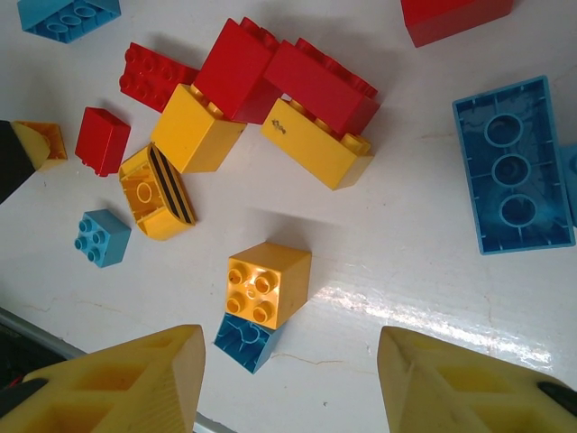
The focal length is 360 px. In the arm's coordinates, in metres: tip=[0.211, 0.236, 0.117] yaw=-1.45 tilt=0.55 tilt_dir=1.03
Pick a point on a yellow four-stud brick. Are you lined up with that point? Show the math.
Yellow four-stud brick: pixel (268, 282)
Where the gripper would land: (378, 255)
Gap right in the image ≈ -0.043 m
Gap up in the image ≈ -0.009 m
Image right, in the arm's axes = (cos(yaw), sin(yaw)) = (cos(-1.45), sin(-1.45)) = (0.121, -0.993)
Image up, in the arm's axes = (-sin(yaw), cos(yaw)) = (0.993, 0.121)
Move = gap right × image right + gap up × image up = -0.043 × (0.121, -0.993) + (-0.009) × (0.993, 0.121) = (-0.014, 0.042) m
New position = tip + move = (0.211, 0.236) + (-0.014, 0.042) = (0.197, 0.278) m
Distance to move = √((-0.014)² + 0.042²) = 0.044 m
Lined up (within 0.02 m)? 0.044 ≥ 0.02, so no
